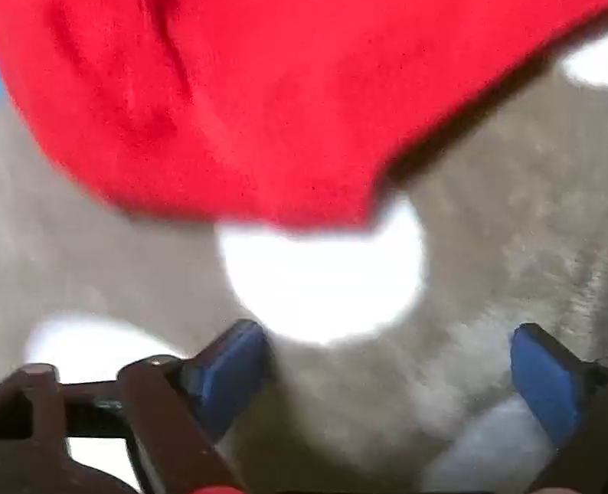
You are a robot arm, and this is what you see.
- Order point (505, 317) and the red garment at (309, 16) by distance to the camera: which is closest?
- Point (505, 317)
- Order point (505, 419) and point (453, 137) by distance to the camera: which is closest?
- Point (505, 419)
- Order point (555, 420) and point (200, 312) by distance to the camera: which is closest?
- Point (555, 420)
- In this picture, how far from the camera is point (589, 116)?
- Approx. 133mm
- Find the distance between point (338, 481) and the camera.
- Approx. 121mm
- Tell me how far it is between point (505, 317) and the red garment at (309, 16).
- Approx. 127mm
